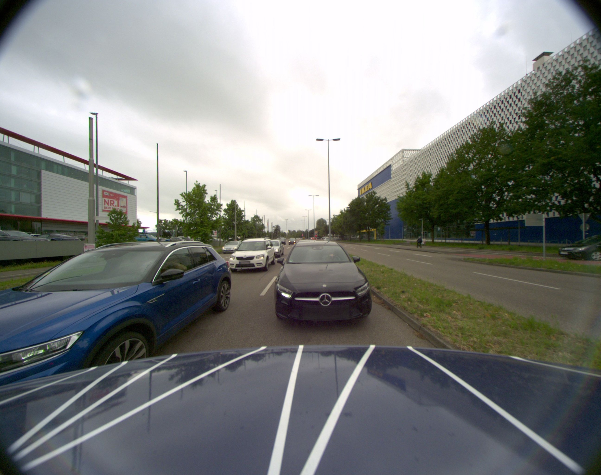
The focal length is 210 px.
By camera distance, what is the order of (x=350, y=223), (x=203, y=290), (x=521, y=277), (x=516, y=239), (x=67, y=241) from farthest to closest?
(x=350, y=223), (x=516, y=239), (x=67, y=241), (x=521, y=277), (x=203, y=290)

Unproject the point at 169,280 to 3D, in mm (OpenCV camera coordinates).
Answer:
(-2050, 628, 3266)

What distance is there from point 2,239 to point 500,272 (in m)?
32.5

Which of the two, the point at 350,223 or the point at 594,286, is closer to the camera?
the point at 594,286

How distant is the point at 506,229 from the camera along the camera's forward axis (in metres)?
39.3

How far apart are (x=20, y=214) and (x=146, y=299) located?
89.6m

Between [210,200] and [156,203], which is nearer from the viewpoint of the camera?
[156,203]

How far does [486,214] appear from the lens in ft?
99.2

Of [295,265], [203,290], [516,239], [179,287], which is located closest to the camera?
[179,287]

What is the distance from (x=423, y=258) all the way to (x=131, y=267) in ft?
62.2

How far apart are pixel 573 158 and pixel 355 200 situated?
2144 inches

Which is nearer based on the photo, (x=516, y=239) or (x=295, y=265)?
(x=295, y=265)

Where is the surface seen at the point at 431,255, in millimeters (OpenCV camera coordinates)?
(12790, 1493, 20723)

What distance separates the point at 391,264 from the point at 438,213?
2644 cm

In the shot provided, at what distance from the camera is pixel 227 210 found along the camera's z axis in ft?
158

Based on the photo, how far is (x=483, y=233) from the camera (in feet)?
118

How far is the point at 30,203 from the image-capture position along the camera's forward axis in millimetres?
56976

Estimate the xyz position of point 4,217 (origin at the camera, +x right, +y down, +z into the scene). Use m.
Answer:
(-69.32, -5.30, 49.32)

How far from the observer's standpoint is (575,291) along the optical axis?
6439 millimetres

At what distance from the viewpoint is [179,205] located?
30657 millimetres

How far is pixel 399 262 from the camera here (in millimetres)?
13671

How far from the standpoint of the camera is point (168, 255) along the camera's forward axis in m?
3.32

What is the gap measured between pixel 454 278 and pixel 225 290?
859 cm
